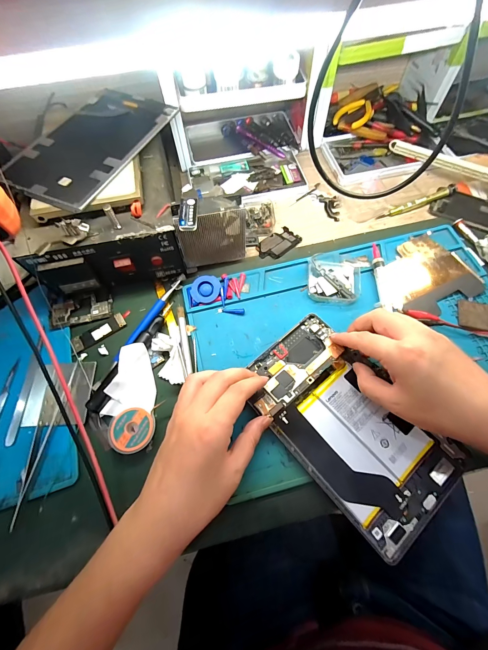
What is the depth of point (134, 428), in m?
0.278
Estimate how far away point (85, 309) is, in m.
0.347
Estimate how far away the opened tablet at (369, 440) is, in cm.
28.3
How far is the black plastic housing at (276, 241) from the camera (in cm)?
39.3
